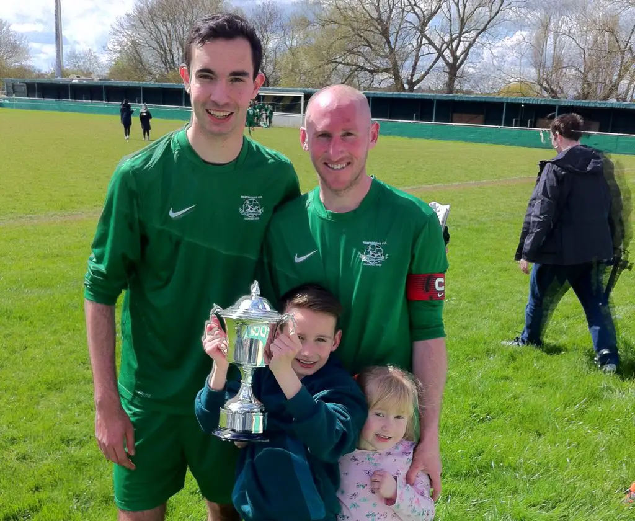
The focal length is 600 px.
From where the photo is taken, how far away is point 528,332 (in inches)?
236

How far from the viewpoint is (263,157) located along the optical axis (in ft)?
7.95

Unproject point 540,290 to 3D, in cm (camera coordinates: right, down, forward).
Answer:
(218, 29, 589)

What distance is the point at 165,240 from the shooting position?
231cm

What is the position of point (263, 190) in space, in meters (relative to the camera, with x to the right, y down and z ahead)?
(-0.22, -0.28, 2.39)

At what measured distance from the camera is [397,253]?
2.19 meters

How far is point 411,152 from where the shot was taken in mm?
27500

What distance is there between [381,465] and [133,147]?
23182 mm

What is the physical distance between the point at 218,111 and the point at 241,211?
39 cm

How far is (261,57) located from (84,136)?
28129mm

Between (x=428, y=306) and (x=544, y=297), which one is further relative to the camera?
(x=544, y=297)

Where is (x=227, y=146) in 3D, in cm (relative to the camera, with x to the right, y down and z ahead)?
(-35, -44, 232)

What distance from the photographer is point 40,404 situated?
14.9 feet

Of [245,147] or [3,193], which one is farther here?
[3,193]

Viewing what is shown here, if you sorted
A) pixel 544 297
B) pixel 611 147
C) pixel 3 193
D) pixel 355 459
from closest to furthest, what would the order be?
pixel 355 459
pixel 544 297
pixel 3 193
pixel 611 147

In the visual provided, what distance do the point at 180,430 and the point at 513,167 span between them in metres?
22.7

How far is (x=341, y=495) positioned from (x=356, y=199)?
1061 millimetres

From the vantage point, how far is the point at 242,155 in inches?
93.0

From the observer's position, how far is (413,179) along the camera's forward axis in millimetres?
17531

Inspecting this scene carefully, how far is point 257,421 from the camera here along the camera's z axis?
1.86 m

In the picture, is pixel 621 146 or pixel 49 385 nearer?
pixel 49 385

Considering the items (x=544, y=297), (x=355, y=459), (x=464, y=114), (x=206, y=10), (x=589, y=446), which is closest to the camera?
(x=355, y=459)

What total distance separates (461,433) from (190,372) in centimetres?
248
